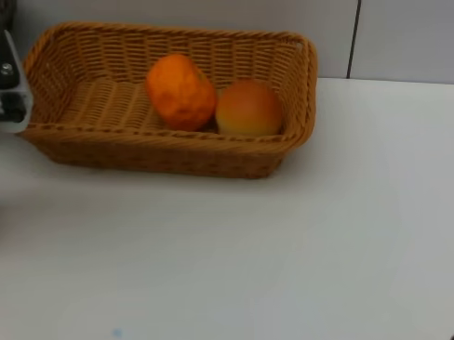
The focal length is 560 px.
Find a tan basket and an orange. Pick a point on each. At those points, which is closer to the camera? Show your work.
Tan basket: at (94, 118), depth ≈ 60.1 cm
Orange: at (181, 93), depth ≈ 52.6 cm
Comparison: 52.6 < 60.1
Answer: orange
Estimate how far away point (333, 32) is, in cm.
61.8
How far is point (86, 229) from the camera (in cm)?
50.5
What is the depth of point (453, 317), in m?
0.434
